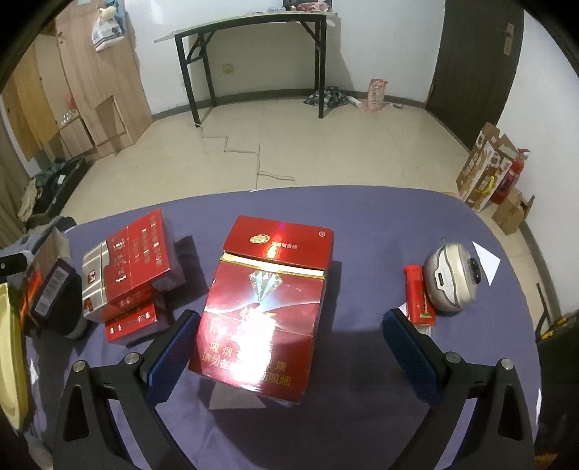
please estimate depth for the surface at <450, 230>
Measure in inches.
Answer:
7.1 inches
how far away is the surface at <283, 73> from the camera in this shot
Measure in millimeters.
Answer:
1436 millimeters
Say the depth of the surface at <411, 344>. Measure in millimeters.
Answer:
75 millimeters
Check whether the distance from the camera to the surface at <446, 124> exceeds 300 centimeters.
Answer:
no
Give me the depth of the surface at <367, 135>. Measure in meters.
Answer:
1.259 meters
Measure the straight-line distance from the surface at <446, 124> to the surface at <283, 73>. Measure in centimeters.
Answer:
143.1 centimeters
